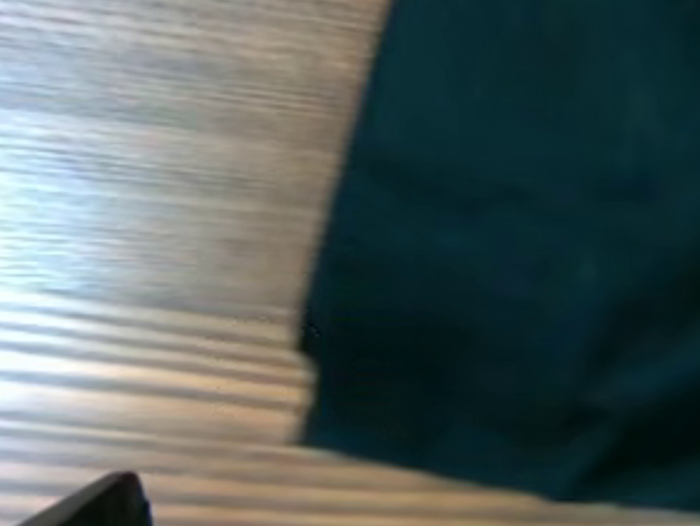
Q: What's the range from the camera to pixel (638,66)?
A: Pixel (638,66) appears at a camera distance of 14.4 centimetres.
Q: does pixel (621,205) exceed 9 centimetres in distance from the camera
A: Yes
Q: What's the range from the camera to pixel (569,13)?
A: Pixel (569,13) has a depth from the camera of 14.0 centimetres.
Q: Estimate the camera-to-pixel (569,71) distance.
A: Pixel (569,71) sits 14.5 centimetres from the camera.
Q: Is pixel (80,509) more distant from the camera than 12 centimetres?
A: No
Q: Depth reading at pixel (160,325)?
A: In camera coordinates, pixel (160,325) has a depth of 17.6 centimetres.
